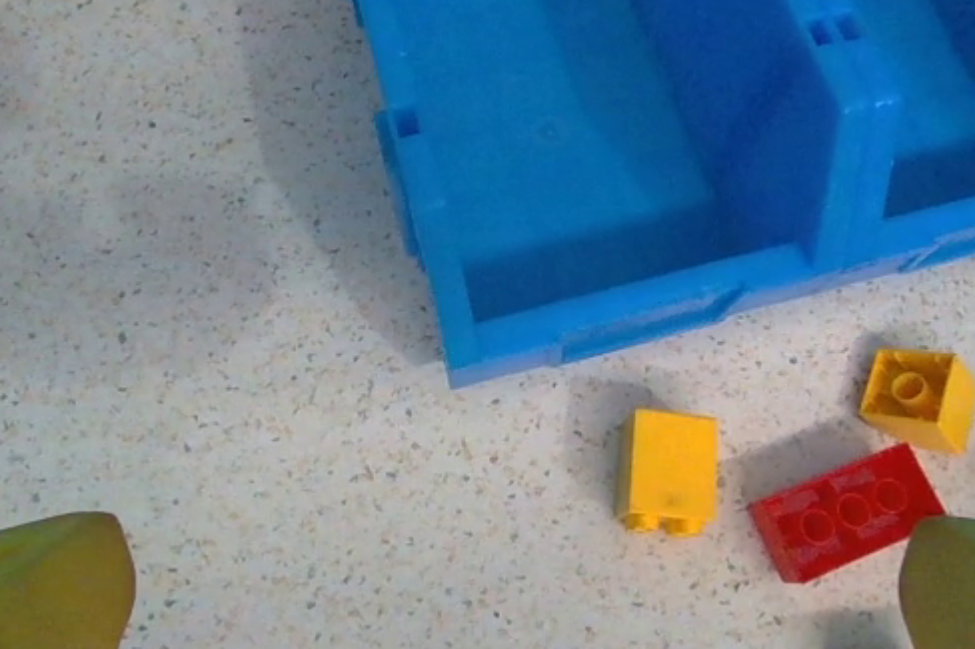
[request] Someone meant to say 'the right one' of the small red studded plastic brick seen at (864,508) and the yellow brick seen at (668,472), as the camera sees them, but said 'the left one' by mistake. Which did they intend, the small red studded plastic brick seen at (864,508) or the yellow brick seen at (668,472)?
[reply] The small red studded plastic brick
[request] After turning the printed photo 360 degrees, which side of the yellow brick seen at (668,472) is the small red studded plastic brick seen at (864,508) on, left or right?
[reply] Right
